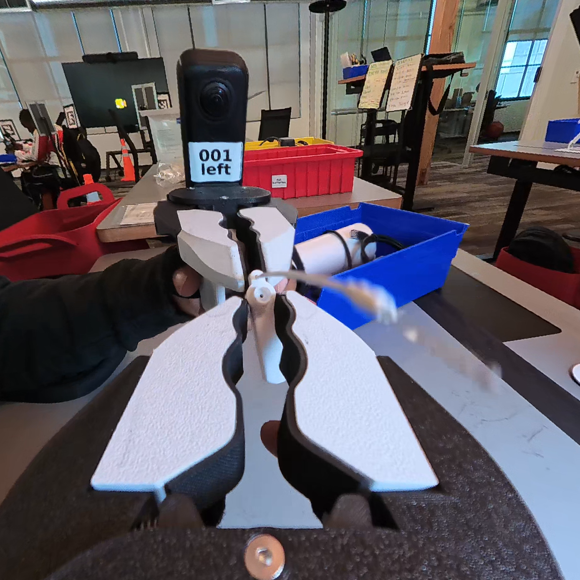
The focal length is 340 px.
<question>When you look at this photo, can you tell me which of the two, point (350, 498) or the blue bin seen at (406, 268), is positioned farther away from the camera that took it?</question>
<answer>blue bin seen at (406, 268)</answer>
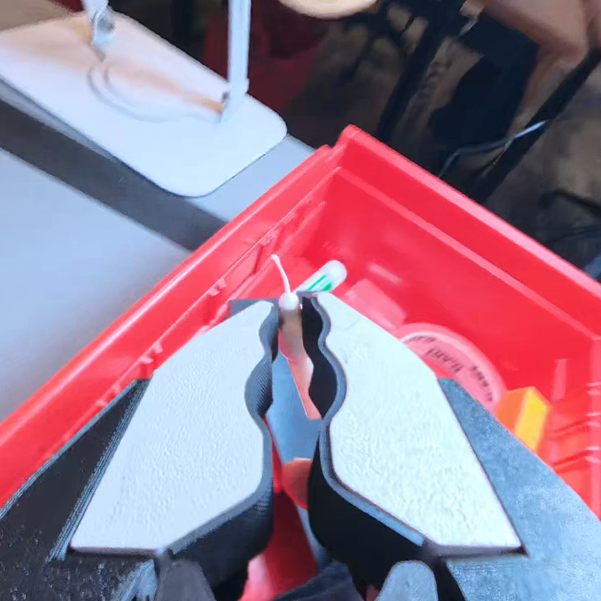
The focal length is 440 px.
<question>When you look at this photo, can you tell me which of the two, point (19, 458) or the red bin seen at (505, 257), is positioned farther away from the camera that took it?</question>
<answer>red bin seen at (505, 257)</answer>
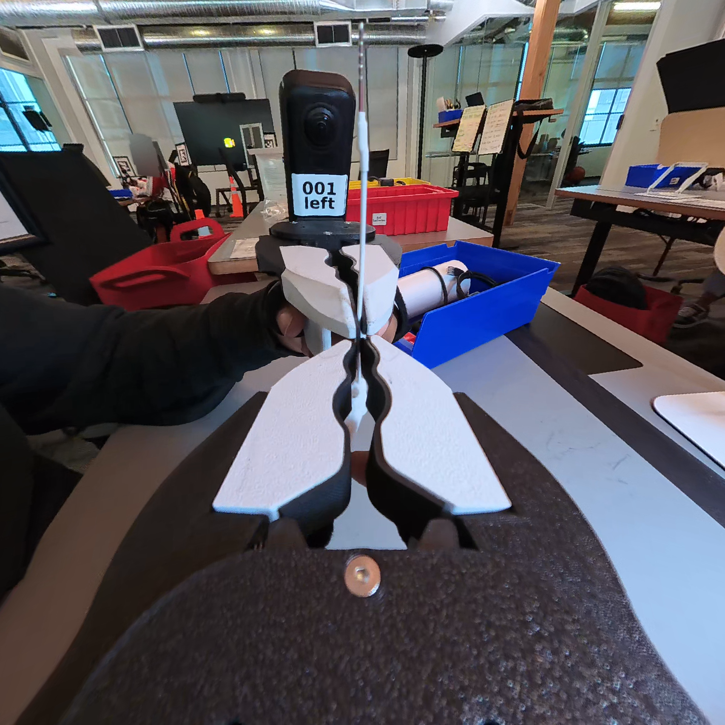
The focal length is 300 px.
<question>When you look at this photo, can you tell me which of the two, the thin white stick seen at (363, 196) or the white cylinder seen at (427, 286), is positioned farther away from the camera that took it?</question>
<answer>white cylinder</answer>
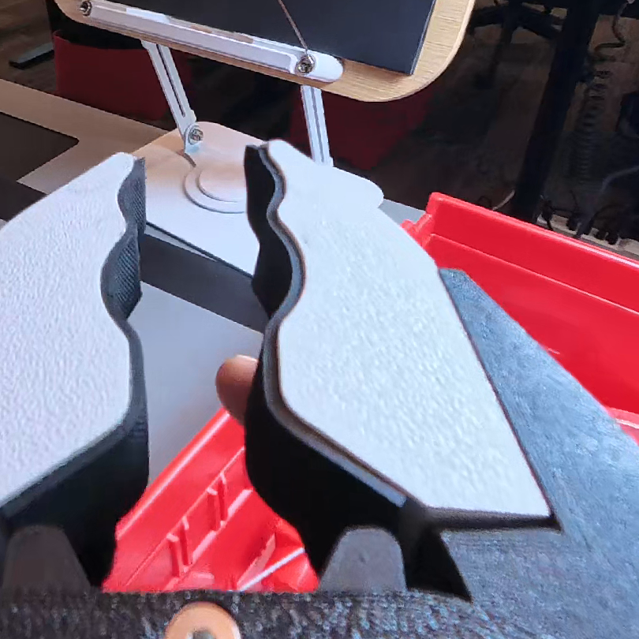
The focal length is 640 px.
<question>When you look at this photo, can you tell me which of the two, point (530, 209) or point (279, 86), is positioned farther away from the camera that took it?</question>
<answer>point (279, 86)</answer>
